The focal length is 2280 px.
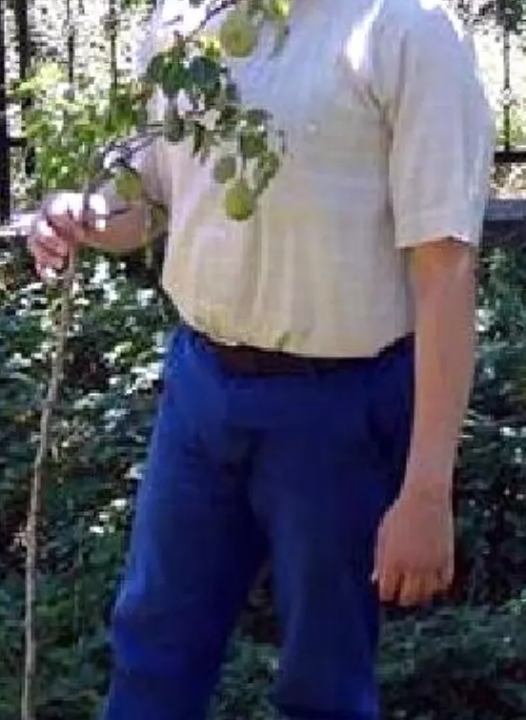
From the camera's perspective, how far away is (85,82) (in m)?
3.57

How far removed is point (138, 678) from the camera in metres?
3.33

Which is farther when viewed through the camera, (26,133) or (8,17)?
(8,17)

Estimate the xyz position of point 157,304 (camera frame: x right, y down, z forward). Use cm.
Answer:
(-31, -16, 672)

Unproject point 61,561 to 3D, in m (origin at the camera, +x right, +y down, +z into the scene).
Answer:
(-0.49, 0.49, 5.51)

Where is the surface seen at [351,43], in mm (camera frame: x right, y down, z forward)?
(116, -416, 2997)

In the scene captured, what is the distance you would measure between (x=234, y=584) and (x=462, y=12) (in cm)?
532

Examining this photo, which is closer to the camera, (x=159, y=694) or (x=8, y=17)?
(x=159, y=694)

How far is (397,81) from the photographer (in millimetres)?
2977

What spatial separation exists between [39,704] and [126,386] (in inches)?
63.4

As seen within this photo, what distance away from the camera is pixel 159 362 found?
6.36m

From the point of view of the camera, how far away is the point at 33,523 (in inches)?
128

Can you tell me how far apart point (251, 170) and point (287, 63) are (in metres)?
0.16

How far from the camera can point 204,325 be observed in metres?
3.19

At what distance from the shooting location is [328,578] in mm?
3148

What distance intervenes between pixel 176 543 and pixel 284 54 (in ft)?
2.34

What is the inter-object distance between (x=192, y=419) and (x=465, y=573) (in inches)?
89.0

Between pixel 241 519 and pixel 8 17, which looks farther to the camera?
pixel 8 17

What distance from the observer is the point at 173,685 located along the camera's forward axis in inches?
131

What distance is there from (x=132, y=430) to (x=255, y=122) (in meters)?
3.10

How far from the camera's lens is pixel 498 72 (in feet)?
31.6
